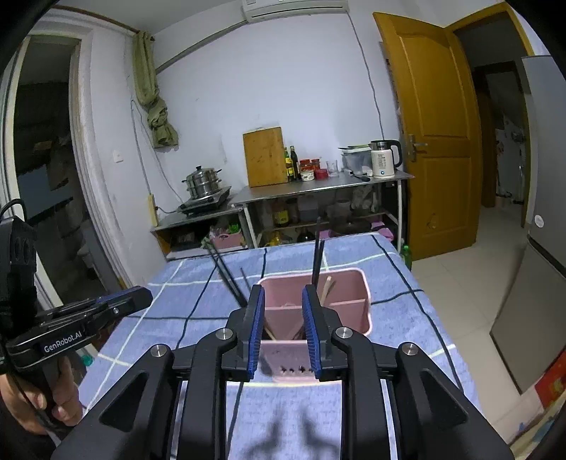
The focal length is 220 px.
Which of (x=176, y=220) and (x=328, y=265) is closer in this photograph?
(x=328, y=265)

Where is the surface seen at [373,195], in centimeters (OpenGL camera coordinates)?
(70.5, 32.9, -153.5)

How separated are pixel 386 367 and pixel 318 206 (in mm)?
1617

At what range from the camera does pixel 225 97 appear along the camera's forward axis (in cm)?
142.3

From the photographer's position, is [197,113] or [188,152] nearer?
[197,113]

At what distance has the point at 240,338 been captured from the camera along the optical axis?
0.253 ft

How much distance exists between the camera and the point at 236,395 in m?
0.267

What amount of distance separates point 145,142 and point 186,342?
1615 millimetres

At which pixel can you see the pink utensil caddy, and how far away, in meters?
(348, 282), 0.291 meters

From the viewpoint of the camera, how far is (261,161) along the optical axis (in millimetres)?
1579

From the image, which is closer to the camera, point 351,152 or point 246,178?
point 351,152

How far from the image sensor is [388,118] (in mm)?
1393

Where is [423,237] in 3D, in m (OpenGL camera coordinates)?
(1.095, 0.006, -1.415)

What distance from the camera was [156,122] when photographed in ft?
4.455

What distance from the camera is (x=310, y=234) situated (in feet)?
5.629

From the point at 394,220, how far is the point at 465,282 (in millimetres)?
728

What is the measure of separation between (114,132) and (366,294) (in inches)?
64.03

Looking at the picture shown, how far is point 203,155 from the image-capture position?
1.626 m
